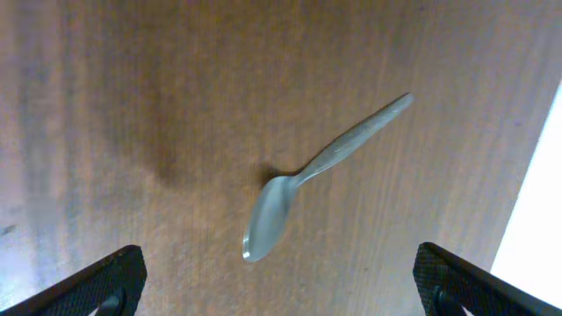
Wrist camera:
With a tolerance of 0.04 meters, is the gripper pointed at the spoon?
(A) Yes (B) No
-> (A) Yes
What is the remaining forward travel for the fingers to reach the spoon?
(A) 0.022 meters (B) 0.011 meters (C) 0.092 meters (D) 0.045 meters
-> (D) 0.045 meters
